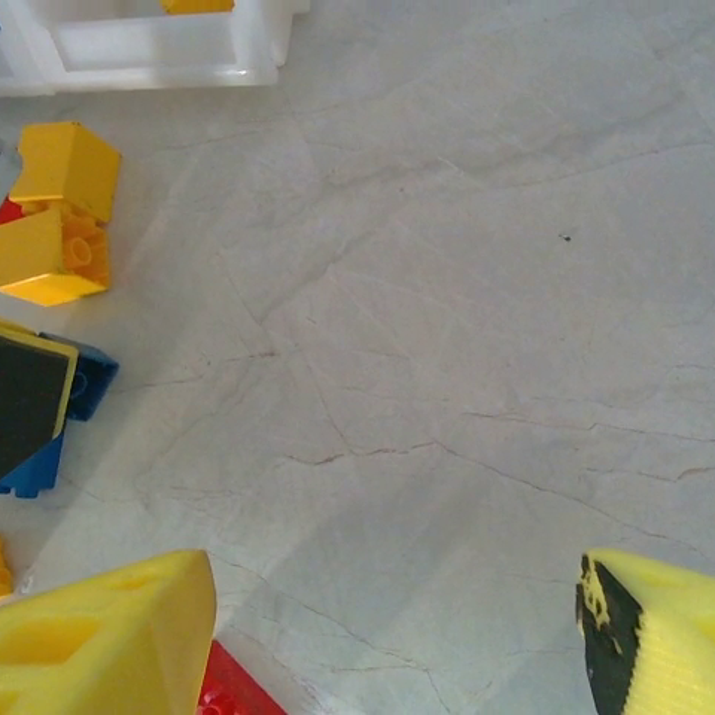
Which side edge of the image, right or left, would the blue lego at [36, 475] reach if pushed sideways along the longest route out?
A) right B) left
A) right
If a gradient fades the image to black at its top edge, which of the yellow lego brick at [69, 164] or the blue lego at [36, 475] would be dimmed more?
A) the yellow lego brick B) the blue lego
A) the yellow lego brick
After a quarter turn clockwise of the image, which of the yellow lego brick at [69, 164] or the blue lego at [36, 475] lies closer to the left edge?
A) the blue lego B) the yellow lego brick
A) the blue lego
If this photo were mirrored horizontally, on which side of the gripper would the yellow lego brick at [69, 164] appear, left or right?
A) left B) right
B) right
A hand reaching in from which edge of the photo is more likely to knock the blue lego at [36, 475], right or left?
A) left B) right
A) left
